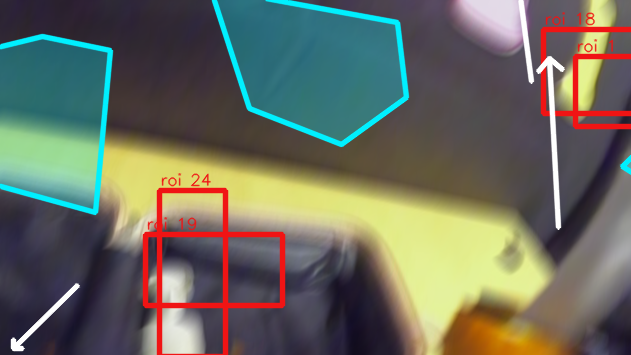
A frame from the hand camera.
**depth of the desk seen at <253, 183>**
Roughly 518 mm

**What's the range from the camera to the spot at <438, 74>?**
Roughly 471 mm

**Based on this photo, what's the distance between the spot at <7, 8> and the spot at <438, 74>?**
Roughly 514 mm

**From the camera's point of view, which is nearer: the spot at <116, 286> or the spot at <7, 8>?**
The spot at <116, 286>

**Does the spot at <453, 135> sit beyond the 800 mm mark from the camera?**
No

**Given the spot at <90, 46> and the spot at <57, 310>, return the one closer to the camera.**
The spot at <57, 310>

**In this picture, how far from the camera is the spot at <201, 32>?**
Roughly 359 mm

